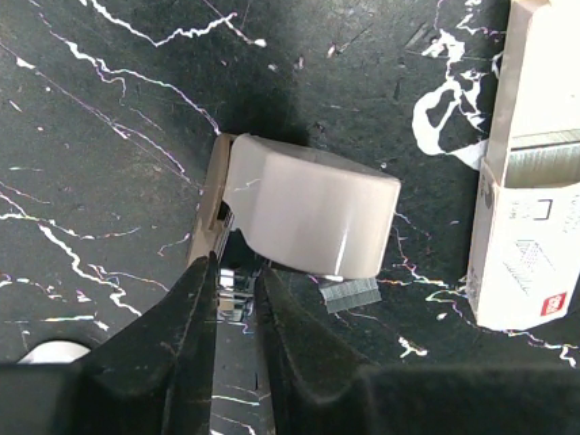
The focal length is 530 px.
So is pixel (176, 392) further from the camera than 5 in, would you say? Nope.
I need to know which is nearer the camera, pixel (264, 86) or pixel (449, 320). Pixel (264, 86).
distance from camera to pixel (110, 161)? Measure in inches. 5.7 in.
Of pixel (114, 319) and pixel (510, 65), which one is farther from the camera? Pixel (114, 319).
